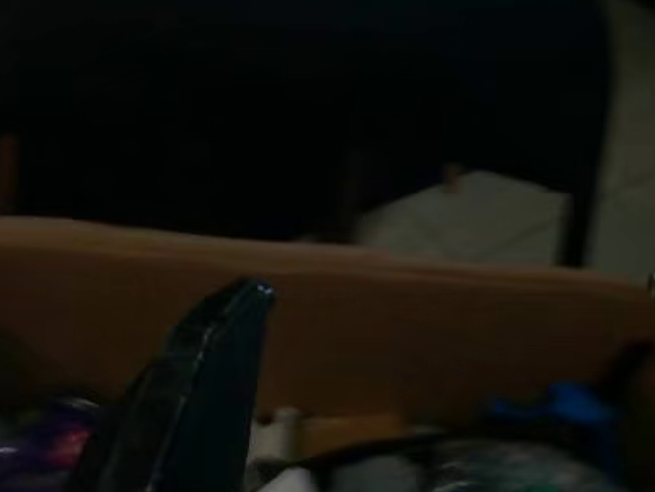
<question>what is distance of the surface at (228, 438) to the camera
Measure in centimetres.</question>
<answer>9.2 cm</answer>
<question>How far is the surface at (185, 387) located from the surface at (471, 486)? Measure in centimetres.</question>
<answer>27.7 cm</answer>
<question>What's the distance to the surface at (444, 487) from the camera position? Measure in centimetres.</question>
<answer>32.6 cm</answer>
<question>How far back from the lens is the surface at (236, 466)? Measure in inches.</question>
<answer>3.8 in</answer>
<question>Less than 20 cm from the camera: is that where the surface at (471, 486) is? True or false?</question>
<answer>False</answer>
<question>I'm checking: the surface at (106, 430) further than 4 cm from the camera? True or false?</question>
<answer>True</answer>
